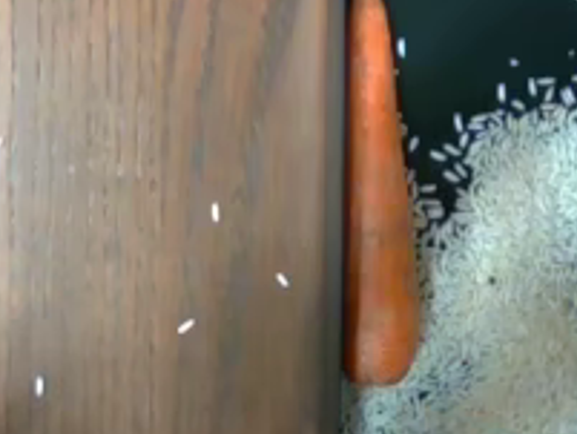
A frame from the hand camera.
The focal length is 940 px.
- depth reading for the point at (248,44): 320mm
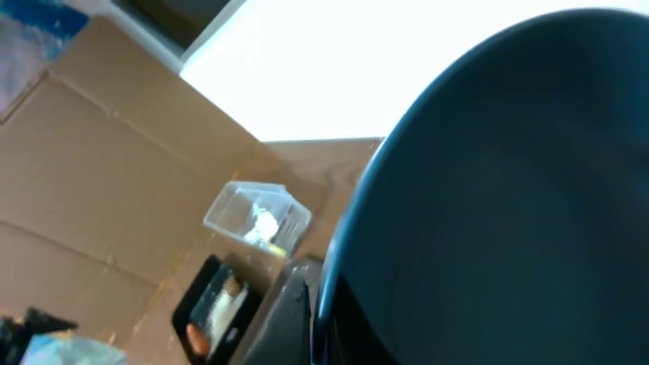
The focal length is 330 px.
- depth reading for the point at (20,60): 839mm
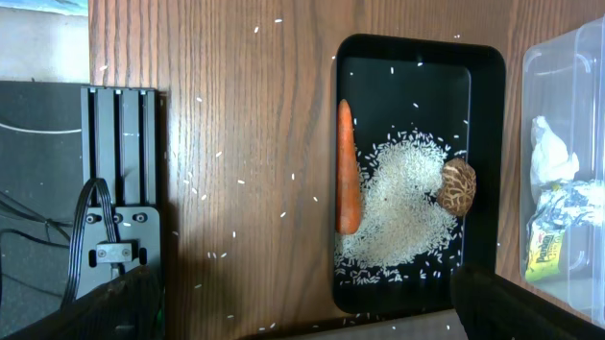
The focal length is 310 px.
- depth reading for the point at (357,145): 331mm
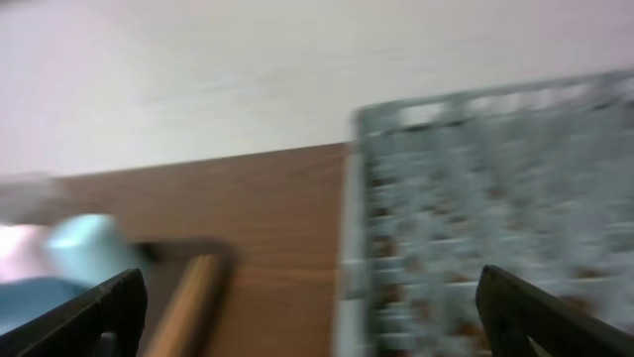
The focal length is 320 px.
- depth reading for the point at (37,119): 716mm
